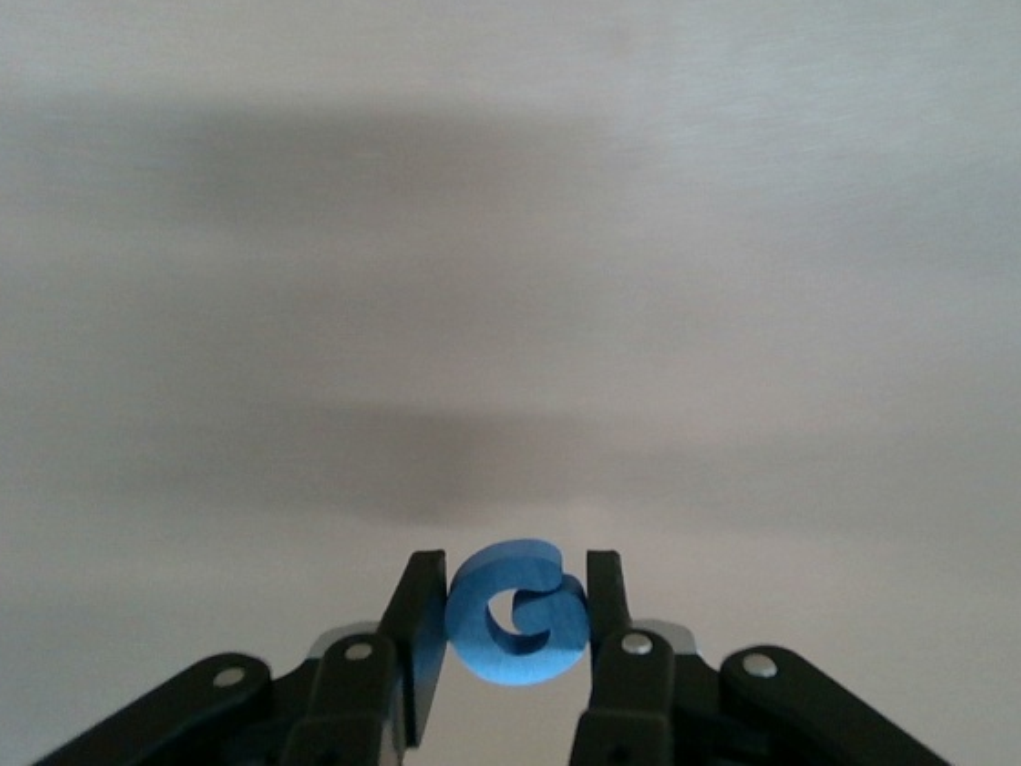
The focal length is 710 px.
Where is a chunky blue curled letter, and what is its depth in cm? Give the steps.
Pixel: (549, 615)
Opposite edges: (505, 541), (525, 684)
Size in pixels = sqrt((525 - 505)^2 + (684 - 541)^2) = 144 px
True size: about 3.0 cm
Depth = focal length * true size / size in pixels = 710 * 3.0 / 144 = 14.8 cm
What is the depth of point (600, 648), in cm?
11.7
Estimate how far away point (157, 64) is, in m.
0.190
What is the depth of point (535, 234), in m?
0.206
